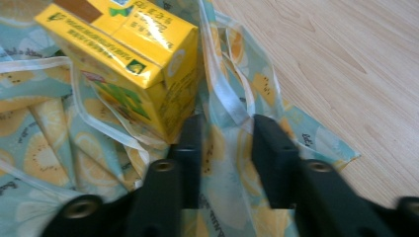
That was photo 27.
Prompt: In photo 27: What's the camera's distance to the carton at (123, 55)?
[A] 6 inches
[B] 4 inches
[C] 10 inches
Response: B

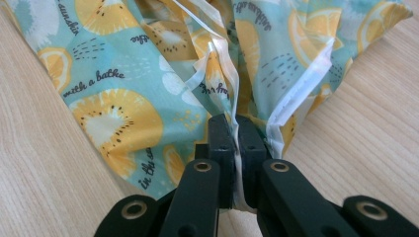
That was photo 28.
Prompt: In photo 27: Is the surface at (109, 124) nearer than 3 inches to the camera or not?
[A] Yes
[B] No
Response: B

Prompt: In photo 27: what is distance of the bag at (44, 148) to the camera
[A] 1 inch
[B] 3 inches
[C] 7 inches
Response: C

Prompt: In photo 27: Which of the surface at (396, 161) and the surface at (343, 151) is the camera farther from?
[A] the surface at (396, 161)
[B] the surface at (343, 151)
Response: A

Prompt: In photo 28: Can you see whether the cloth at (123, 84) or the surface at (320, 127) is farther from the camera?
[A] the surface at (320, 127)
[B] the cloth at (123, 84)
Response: A

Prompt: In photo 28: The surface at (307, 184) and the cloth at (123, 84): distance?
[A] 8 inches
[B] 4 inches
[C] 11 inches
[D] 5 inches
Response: B

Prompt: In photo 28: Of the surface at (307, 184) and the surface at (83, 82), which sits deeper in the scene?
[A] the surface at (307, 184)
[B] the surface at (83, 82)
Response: B

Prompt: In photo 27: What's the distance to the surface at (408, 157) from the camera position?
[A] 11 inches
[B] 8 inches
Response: B

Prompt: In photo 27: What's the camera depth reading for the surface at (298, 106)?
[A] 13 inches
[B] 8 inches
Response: B

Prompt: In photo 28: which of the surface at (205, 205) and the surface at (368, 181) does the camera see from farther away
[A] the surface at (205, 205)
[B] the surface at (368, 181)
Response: B

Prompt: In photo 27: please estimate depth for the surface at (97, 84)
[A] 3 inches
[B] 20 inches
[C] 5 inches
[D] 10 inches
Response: C

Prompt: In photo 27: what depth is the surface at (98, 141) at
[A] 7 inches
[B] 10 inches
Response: A

